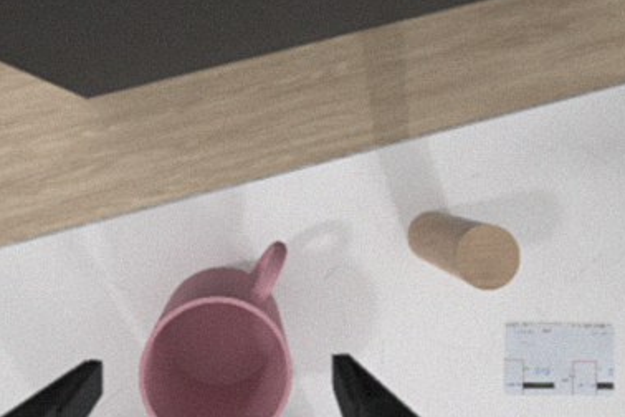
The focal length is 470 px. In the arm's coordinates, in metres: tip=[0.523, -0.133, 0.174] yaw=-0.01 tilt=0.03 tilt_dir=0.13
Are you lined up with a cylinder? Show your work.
Cylinder: pixel (465, 249)
Spot straight below the gripper: (233, 232)
Gap right in the image ≈ 0.138 m
Gap up in the image ≈ -0.001 m
Image right, in the arm's axes = (cos(yaw), sin(yaw)) = (cos(-0.01), sin(-0.01)) = (1.000, -0.010)
Image up, in the arm's axes = (-sin(yaw), cos(yaw)) = (0.010, 1.000)
Move = gap right × image right + gap up × image up = 0.138 × (1.000, -0.010) + (-0.001) × (0.010, 1.000) = (0.138, -0.002) m
Goal = tip + move = (0.523, -0.133) + (0.138, -0.002) = (0.661, -0.135) m
Distance to move = √(0.138² + (-0.002)²) = 0.138 m
Lined up (within 0.02 m)? 0.138 ≥ 0.02, so no
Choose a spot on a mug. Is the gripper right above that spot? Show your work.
Mug: pixel (219, 358)
Spot straight below the gripper: (233, 232)
Gap right in the image ≈ -0.012 m
Gap up in the image ≈ -0.090 m
Image right, in the arm's axes = (cos(yaw), sin(yaw)) = (cos(-0.01), sin(-0.01)) = (1.000, -0.010)
Image up, in the arm's axes = (-sin(yaw), cos(yaw)) = (0.010, 1.000)
Move = gap right × image right + gap up × image up = -0.012 × (1.000, -0.010) + (-0.090) × (0.010, 1.000) = (-0.013, -0.090) m
Goal = tip + move = (0.523, -0.133) + (-0.013, -0.090) = (0.510, -0.223) m
Distance to move = √((-0.013)² + (-0.090)²) = 0.091 m
Lined up (within 0.02 m)? 0.091 ≥ 0.02, so no
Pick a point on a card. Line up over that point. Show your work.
Card: pixel (559, 359)
Spot straight below the gripper: (233, 232)
Gap right in the image ≈ 0.248 m
Gap up in the image ≈ -0.103 m
Image right, in the arm's axes = (cos(yaw), sin(yaw)) = (cos(-0.01), sin(-0.01)) = (1.000, -0.010)
Image up, in the arm's axes = (-sin(yaw), cos(yaw)) = (0.010, 1.000)
Move = gap right × image right + gap up × image up = 0.248 × (1.000, -0.010) + (-0.103) × (0.010, 1.000) = (0.247, -0.105) m
Goal = tip + move = (0.523, -0.133) + (0.247, -0.105) = (0.770, -0.238) m
Distance to move = √(0.247² + (-0.105)²) = 0.268 m
Lined up already (within 0.02 m)? 0.268 ≥ 0.02, so no
